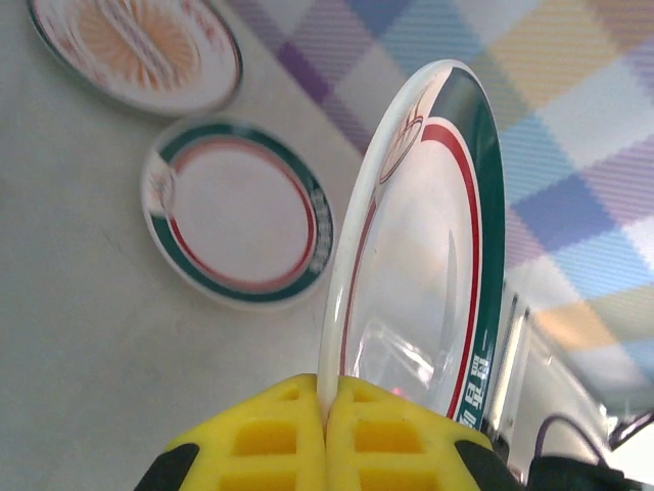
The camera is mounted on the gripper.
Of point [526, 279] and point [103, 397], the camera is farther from point [526, 279].
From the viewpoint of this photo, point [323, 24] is 0.491m away.
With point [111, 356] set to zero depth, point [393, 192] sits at -0.112m.
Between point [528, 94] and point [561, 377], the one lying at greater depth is point [561, 377].
